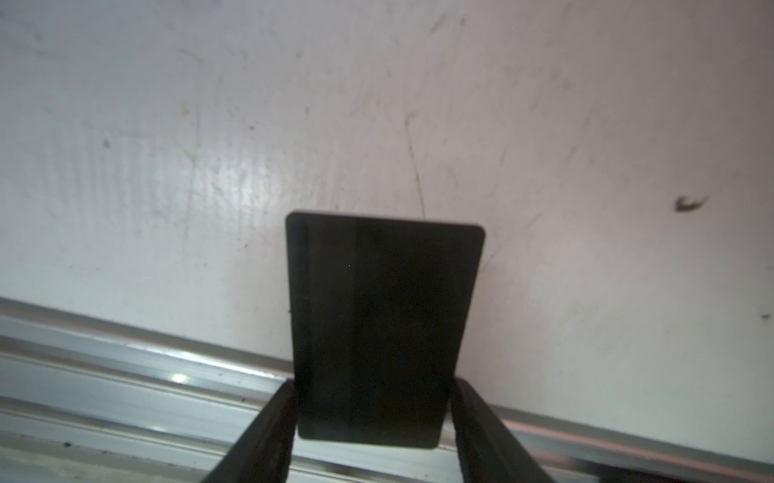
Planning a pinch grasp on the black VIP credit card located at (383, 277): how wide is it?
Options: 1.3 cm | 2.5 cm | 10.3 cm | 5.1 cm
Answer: 5.1 cm
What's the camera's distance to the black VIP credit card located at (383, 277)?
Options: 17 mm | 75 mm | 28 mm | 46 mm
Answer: 75 mm
